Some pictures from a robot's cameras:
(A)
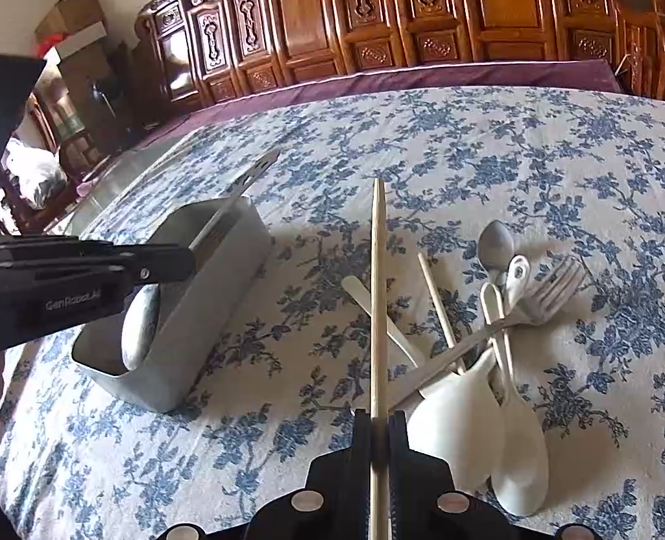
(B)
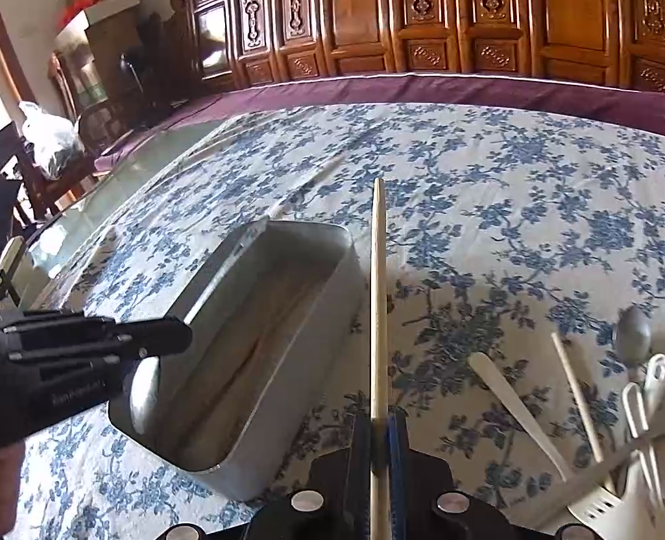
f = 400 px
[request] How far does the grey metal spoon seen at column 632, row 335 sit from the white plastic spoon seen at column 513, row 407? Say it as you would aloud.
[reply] four inches
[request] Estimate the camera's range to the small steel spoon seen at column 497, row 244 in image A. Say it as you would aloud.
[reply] eleven inches
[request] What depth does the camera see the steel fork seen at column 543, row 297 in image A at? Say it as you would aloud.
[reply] ten inches
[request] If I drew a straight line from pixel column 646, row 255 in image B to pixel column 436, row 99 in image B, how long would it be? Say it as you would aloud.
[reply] thirty inches
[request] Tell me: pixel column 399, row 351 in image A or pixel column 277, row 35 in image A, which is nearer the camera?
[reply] pixel column 399, row 351 in image A
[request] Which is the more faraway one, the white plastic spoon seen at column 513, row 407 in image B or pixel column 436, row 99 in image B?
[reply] pixel column 436, row 99 in image B
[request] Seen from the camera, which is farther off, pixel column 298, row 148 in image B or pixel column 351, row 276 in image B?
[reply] pixel column 298, row 148 in image B
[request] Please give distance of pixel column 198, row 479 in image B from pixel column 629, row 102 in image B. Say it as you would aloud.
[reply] forty-five inches
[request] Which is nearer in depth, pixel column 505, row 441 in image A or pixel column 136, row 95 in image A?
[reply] pixel column 505, row 441 in image A
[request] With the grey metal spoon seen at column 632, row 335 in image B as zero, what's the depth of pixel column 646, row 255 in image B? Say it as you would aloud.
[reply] two inches
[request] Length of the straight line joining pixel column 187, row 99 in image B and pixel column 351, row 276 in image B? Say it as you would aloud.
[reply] seventy-one inches
